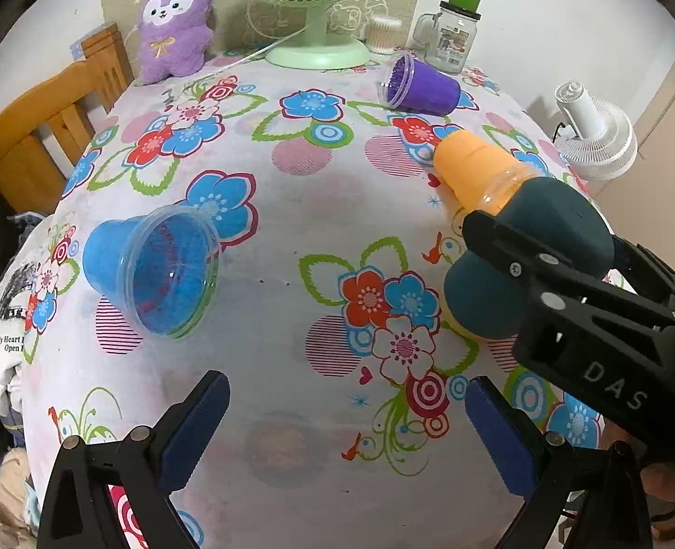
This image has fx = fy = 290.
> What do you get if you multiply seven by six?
Forty-two
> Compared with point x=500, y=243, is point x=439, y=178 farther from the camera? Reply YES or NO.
YES
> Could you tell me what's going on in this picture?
A black gripper reaches over a table with a floral cloth, where blue, orange and purple plastic cups lie near a plush toy, a glass jar mug and other items.
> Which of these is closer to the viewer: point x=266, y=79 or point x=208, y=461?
point x=208, y=461
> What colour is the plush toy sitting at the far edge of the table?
Purple
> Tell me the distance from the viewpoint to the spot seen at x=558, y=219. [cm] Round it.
9
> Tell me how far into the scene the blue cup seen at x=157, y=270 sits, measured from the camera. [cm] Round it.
17
